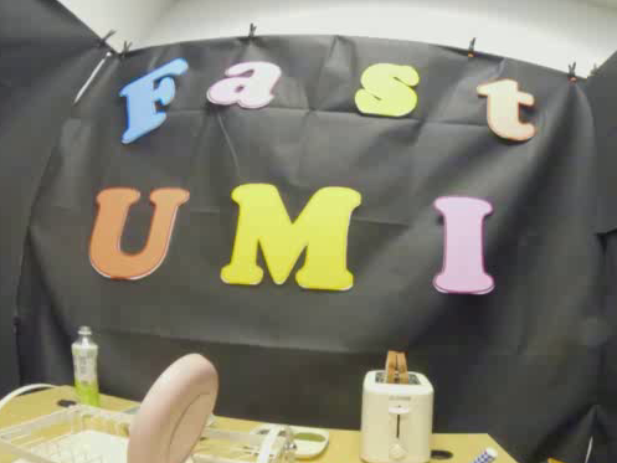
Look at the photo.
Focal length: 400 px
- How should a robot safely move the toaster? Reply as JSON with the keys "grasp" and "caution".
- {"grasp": "hold the body firmly by its sides and keep it level", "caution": "make sure it is unplugged and cool, and do not tip out what is in the slots"}
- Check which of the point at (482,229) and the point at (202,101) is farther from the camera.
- The point at (202,101)
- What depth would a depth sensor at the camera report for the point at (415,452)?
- ~22 inches
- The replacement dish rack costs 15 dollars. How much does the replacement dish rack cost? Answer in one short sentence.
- The replacement dish rack costs 15 dollars.
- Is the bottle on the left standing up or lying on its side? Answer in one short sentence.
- The bottle is standing upright.
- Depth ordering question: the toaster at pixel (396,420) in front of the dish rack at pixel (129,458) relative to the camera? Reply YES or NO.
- NO
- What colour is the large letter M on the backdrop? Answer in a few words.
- Bright yellow
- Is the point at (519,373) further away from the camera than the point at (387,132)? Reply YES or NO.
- NO
